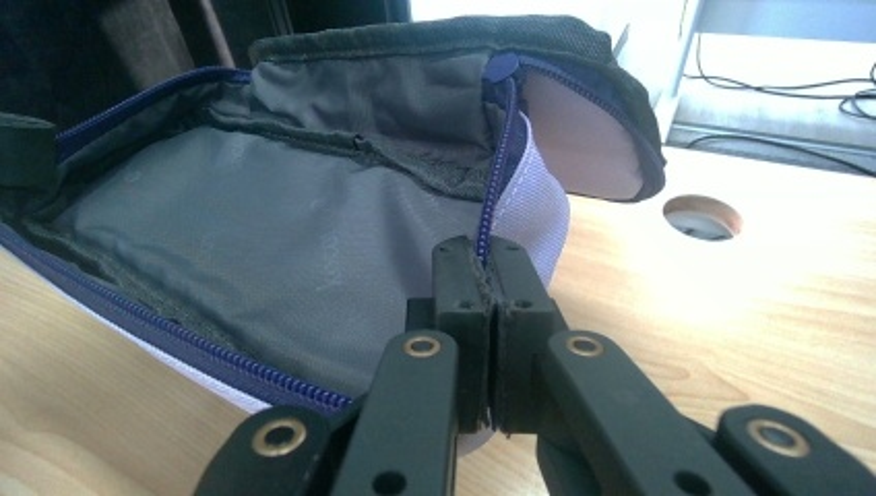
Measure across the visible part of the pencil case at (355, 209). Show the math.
True size ≈ 20.1 cm
Edge pixels: (67, 293), (654, 124)
Size in pixels = √((654 - 67)² + (293 - 124)²) = 611 px
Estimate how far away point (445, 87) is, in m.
0.182
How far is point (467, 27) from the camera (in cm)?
17.4
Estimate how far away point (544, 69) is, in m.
0.158
